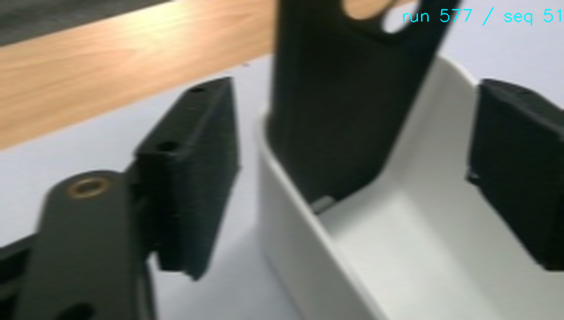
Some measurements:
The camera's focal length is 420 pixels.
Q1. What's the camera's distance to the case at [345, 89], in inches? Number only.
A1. 5.8

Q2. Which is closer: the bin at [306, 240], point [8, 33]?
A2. bin at [306, 240]

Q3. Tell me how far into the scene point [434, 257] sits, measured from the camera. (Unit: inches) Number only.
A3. 8.8

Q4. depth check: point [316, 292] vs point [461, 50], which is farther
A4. point [461, 50]

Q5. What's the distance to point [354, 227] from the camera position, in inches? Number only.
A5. 9.0

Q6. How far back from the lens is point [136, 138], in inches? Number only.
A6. 9.8

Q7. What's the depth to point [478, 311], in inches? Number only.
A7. 8.2

